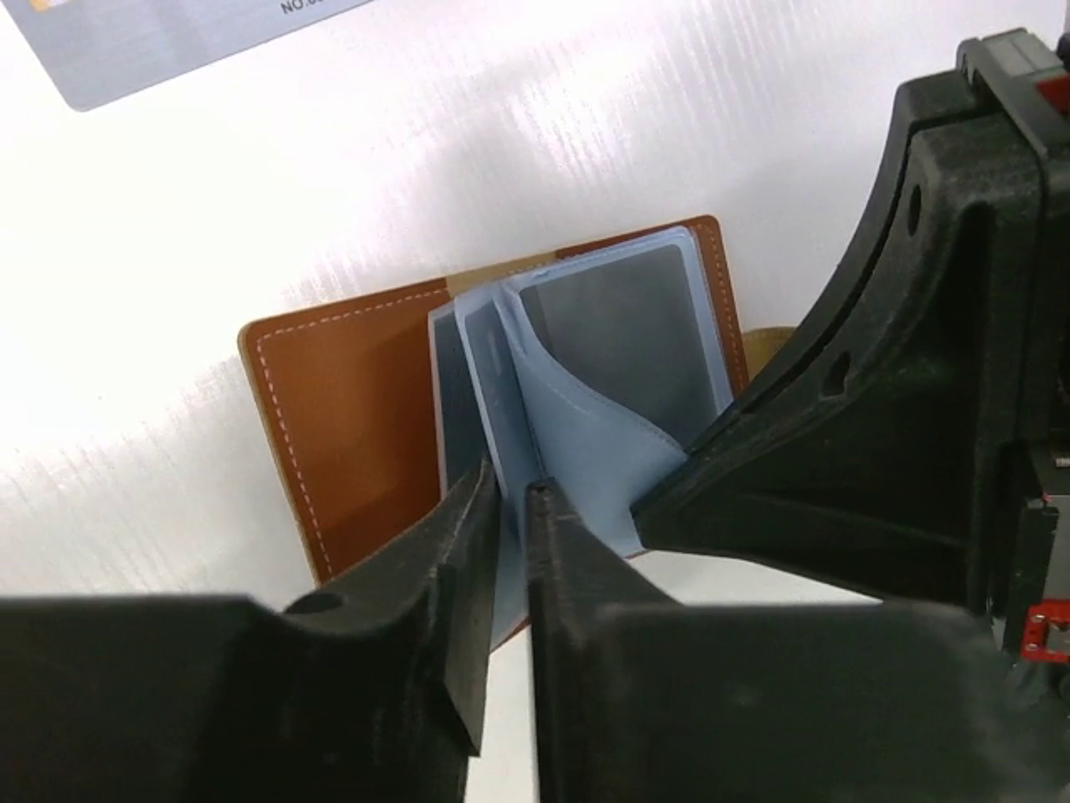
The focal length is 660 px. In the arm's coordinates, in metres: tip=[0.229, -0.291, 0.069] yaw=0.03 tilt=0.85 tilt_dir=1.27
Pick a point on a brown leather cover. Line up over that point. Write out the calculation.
Brown leather cover: pixel (340, 372)
Spot straight below the gripper: (499, 484)
Error right in the image: about -0.034 m
Error up in the image: about 0.026 m
Image right, in the arm's axes = (cos(yaw), sin(yaw)) = (cos(0.03), sin(0.03)) = (1.000, 0.030)
Image up, in the arm's axes = (-sin(yaw), cos(yaw)) = (-0.030, 1.000)
Move = error right * image right + error up * image up = -0.034 * (1.000, 0.030) + 0.026 * (-0.030, 1.000) = (-0.035, 0.025) m
Goal = tip + move = (0.229, -0.291) + (-0.035, 0.025) = (0.194, -0.266) m
Distance to move = sqrt((-0.035)^2 + 0.025^2) = 0.043 m
Lined up already (within 0.02 m)? 0.043 >= 0.02, so no
